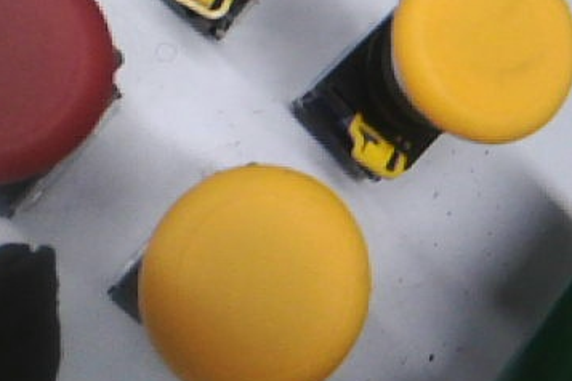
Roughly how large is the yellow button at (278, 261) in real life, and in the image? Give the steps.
Real size ≈ 3.8 cm
Endpoints: (172, 368), (341, 200)
Size in pixels = √((341 − 172)² + (368 − 200)²) = 238 px
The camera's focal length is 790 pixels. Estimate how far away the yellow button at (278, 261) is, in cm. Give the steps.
Depth = focal length × real size / size in pixels = 790 × 3.8 / 238 = 12.6 cm
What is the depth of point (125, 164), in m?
0.198
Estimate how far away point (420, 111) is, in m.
0.149
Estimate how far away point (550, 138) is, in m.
0.236
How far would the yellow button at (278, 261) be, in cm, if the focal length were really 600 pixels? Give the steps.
Depth = focal length × real size / size in pixels = 600 × 3.8 / 238 = 9.6 cm
